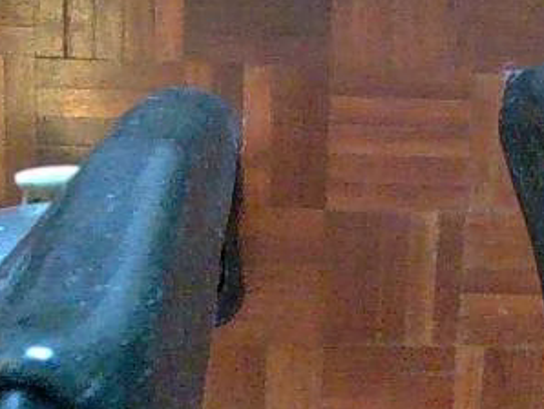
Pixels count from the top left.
**camera distance: the surface at <159, 106> less than the surface at <41, 19>? Reply YES or NO.**
YES

**Which of the two, the surface at <298, 97> or the surface at <110, 150>, is further from the camera? Reply in plain English.**
the surface at <298, 97>

**How much is the distance from the surface at <298, 97> to the surface at <444, 314> (m)? Round it. Reply in plain English.**
I get 0.26 metres.

**Need depth of the surface at <345, 351> from the camera. In m, please. Round it. Reply in plain English.**
0.74 metres from the camera.

**What depth does the camera see the surface at <408, 305> at (m)? Round it. Reply in plain English.**
I'd estimate 0.72 metres.

**Quick one: depth of the surface at <444, 314> (m)? Round it. Reply in plain English.**
It's 0.72 metres away.

